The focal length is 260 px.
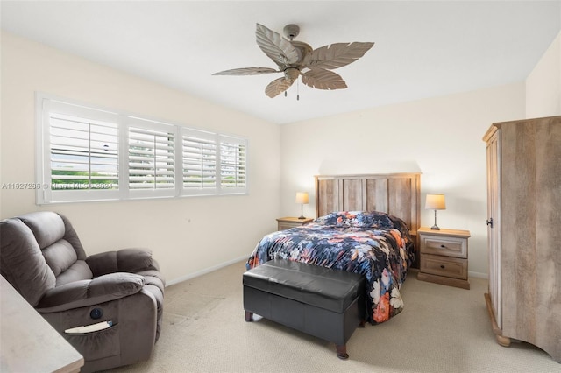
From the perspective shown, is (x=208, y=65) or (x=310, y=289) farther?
(x=208, y=65)

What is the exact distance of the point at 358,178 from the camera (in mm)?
4293

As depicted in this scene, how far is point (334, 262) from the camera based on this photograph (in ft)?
8.23

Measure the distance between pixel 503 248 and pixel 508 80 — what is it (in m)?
2.43

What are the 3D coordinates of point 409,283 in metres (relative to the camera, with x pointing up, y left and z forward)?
(-1.25, -1.67, 3.34)

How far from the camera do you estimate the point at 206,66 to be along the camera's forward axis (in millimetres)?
2766

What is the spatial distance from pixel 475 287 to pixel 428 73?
8.66ft

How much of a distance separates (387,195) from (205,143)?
2891 millimetres

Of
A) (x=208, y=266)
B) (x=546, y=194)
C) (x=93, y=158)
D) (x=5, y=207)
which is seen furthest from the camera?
(x=208, y=266)

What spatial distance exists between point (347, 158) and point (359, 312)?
9.40ft

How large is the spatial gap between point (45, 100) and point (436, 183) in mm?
4706

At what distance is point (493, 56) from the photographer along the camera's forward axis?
259 cm

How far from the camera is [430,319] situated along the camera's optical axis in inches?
96.8

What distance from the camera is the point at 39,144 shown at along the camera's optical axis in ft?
7.64

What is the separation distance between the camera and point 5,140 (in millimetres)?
2154

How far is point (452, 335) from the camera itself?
2195 mm

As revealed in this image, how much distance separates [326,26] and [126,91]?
2289 millimetres

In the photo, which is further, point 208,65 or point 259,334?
point 208,65

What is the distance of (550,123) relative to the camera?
71.4 inches

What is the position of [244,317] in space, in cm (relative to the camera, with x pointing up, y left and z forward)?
(-128, 35, 252)

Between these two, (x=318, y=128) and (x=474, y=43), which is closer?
(x=474, y=43)

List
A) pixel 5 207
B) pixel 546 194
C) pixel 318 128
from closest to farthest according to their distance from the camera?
pixel 546 194 < pixel 5 207 < pixel 318 128

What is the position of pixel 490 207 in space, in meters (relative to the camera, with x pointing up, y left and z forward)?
(-0.19, -1.93, 2.38)
